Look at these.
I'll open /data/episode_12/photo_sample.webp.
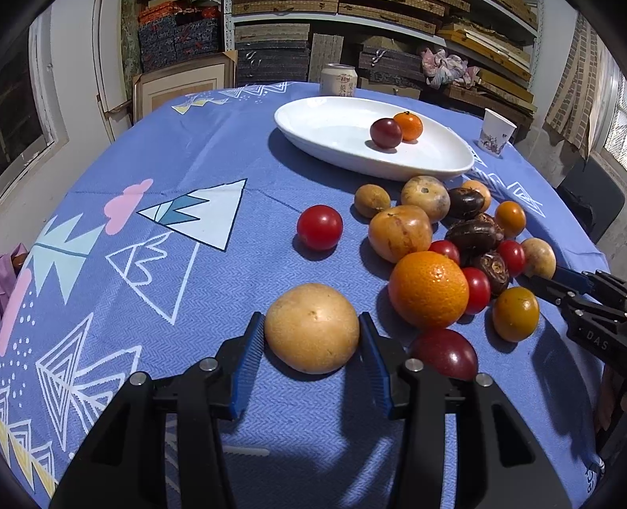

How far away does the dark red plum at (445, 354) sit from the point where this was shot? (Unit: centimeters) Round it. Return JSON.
{"result_cm": 9}
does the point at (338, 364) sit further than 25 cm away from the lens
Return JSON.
{"result": false}
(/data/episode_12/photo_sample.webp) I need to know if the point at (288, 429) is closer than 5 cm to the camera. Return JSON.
{"result": false}
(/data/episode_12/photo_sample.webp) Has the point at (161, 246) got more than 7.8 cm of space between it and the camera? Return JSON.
{"result": true}
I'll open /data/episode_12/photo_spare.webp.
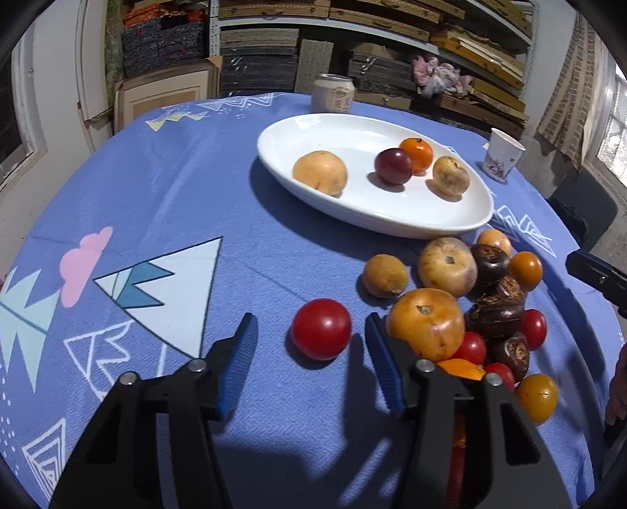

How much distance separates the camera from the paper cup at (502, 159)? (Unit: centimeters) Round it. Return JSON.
{"result_cm": 30}
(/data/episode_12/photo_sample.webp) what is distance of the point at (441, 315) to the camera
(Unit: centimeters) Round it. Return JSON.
{"result_cm": 11}
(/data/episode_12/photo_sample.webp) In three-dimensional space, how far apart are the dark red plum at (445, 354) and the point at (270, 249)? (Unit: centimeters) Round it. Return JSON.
{"result_cm": 13}
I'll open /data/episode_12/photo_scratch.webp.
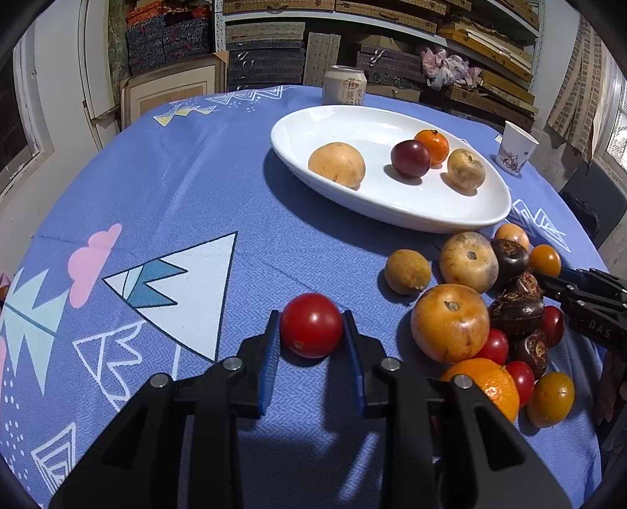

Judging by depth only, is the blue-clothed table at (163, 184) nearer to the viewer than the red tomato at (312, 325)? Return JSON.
{"result": false}
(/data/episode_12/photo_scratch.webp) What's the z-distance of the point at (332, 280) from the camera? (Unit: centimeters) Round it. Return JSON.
{"result_cm": 15}
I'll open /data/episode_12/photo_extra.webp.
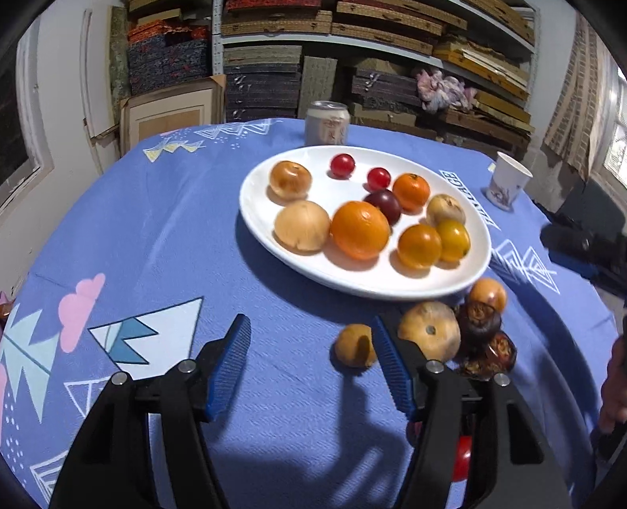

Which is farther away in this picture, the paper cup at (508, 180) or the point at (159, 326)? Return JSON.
{"result": "paper cup at (508, 180)"}
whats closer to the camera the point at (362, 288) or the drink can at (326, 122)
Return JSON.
{"result": "point at (362, 288)"}
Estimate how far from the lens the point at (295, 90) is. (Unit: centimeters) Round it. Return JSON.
{"result_cm": 104}
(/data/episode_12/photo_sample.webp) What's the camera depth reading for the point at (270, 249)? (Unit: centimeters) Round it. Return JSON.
{"result_cm": 17}
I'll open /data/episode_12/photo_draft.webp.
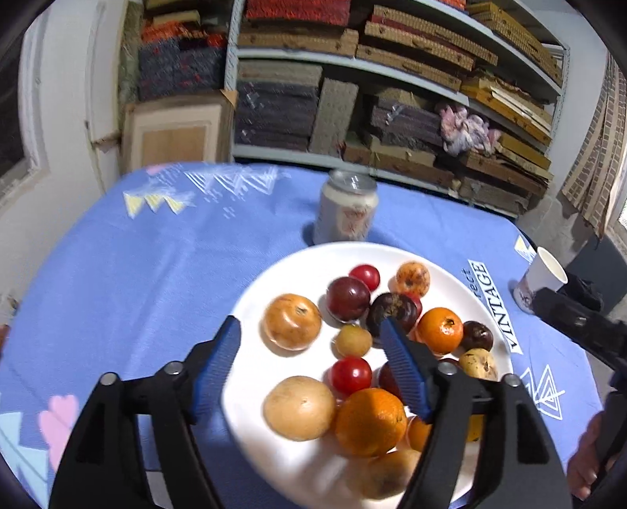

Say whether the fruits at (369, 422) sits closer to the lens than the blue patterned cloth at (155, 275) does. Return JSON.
{"result": true}
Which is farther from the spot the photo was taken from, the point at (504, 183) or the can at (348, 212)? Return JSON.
{"result": "point at (504, 183)"}
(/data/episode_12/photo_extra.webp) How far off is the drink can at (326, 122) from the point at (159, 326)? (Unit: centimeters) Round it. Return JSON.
{"result_cm": 31}
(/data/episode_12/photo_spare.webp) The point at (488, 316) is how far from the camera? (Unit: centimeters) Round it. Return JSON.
{"result_cm": 12}
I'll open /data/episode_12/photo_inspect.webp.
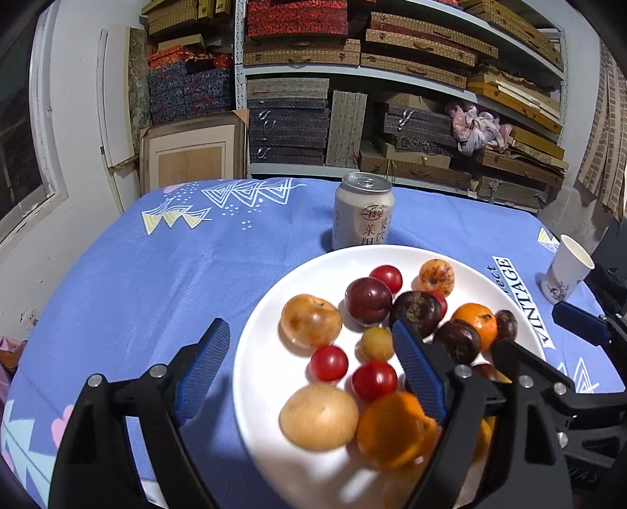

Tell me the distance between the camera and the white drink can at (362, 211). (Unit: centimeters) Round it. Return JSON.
{"result_cm": 23}
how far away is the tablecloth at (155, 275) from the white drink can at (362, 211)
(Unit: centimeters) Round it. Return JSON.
{"result_cm": 24}
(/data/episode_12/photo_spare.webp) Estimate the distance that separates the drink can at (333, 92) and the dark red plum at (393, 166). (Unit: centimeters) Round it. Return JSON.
{"result_cm": 18}
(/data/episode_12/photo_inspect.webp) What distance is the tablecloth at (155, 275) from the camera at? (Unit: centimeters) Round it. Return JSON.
{"result_cm": 24}
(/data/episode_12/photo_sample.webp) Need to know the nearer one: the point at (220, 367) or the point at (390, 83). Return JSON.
{"result": "point at (220, 367)"}
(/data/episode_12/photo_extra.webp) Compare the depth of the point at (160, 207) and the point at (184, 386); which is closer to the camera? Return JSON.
{"result": "point at (184, 386)"}
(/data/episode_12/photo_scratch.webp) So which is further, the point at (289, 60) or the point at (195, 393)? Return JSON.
{"result": "point at (289, 60)"}
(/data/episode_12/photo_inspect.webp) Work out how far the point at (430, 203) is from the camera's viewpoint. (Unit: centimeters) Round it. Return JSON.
{"result_cm": 40}
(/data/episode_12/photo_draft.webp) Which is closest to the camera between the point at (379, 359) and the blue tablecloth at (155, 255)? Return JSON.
{"result": "point at (379, 359)"}
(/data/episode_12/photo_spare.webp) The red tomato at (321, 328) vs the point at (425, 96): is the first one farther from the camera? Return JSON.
{"result": false}
